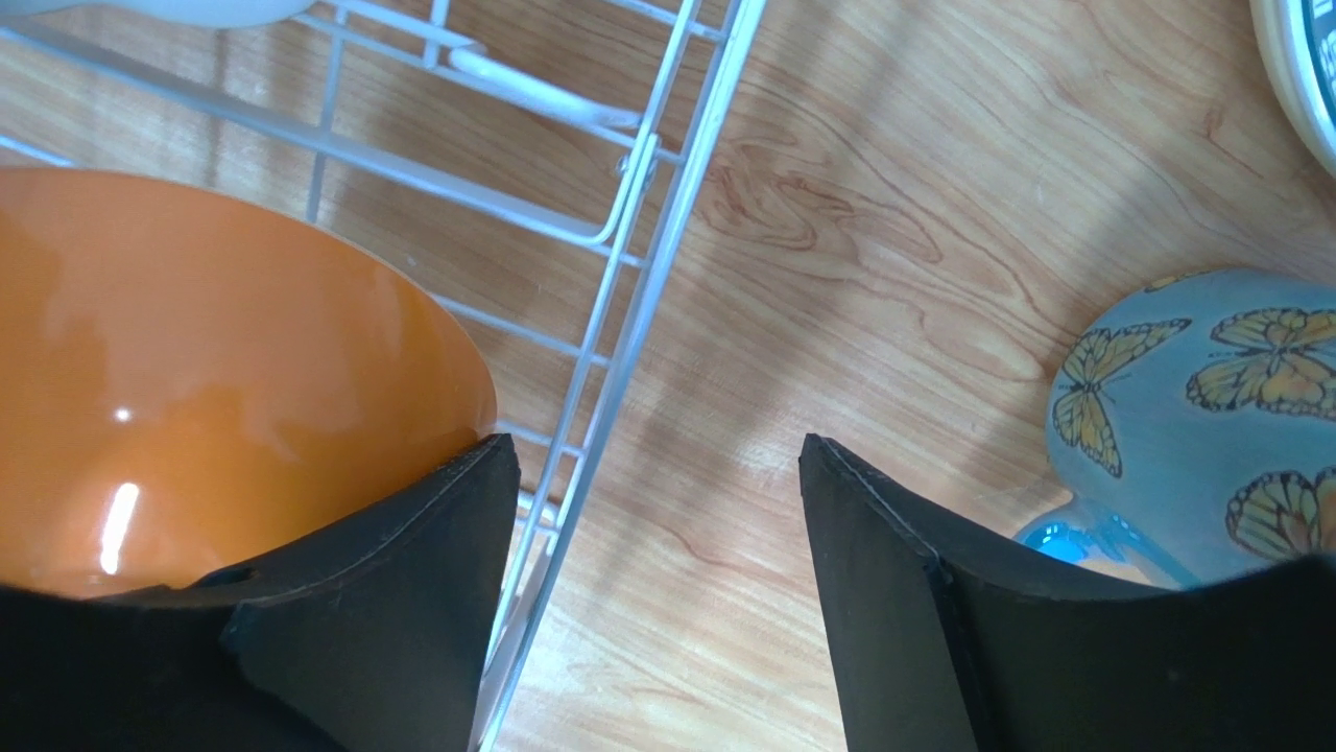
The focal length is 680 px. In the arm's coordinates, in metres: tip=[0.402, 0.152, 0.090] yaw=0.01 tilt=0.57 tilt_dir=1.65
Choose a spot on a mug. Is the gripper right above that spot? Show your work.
Mug: at (1190, 426)
Where the gripper would land: (669, 359)
Gap right in the image: about 0.119 m
Gap up in the image: about 0.005 m (as if seen from straight overhead; perspective puts the point's pixel below the landing spot)
Image right, in the arm's axes = (cos(yaw), sin(yaw)) = (cos(0.01), sin(0.01)) = (1.000, 0.010)
Image up, in the arm's axes = (-sin(yaw), cos(yaw)) = (-0.010, 1.000)
Move = gap right * image right + gap up * image up = 0.119 * (1.000, 0.010) + 0.005 * (-0.010, 1.000) = (0.119, 0.006) m
Target = tip + move = (0.402, 0.152) + (0.119, 0.006) = (0.521, 0.158) m
Distance to move = sqrt(0.119^2 + 0.006^2) = 0.119 m
Lined up (within 0.02 m)? 0.119 >= 0.02, so no
